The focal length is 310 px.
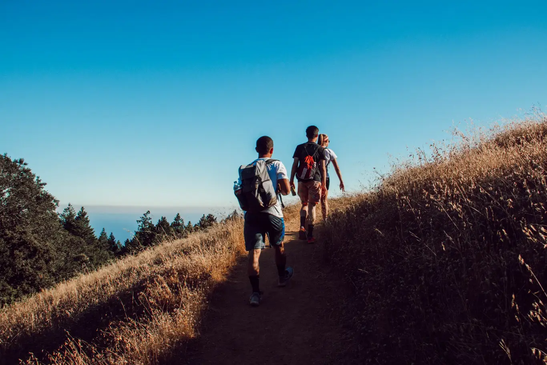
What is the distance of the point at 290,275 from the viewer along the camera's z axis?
18.0 ft

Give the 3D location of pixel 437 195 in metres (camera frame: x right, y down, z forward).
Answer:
(2.34, 0.18, 4.43)

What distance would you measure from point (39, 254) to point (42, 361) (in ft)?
64.0

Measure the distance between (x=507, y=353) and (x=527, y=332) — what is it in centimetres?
28

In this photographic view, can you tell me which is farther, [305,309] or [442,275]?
[305,309]

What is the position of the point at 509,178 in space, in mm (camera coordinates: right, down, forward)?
(3085, -55, 4035)

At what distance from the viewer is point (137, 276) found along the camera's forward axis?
724 centimetres

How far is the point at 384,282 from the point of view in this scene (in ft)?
12.6

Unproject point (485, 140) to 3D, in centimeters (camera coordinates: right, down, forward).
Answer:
(508, -101, 739)

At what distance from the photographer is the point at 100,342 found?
4785 millimetres

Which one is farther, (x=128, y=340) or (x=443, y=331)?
(x=128, y=340)

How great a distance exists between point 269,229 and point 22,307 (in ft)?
37.3

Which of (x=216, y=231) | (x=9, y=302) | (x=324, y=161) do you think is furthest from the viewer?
(x=9, y=302)

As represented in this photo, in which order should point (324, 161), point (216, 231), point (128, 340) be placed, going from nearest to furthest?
point (128, 340)
point (324, 161)
point (216, 231)

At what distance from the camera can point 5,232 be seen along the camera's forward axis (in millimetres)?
19391

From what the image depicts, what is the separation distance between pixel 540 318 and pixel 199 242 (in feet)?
23.5

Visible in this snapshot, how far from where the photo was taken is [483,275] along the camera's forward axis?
291 cm

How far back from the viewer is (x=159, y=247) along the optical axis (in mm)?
10578

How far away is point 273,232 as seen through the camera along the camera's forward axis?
4547 millimetres

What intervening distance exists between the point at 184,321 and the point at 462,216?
12.7 ft

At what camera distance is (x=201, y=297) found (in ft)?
16.2

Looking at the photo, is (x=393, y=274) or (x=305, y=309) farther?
(x=305, y=309)

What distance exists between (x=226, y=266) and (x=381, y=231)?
11.1 feet
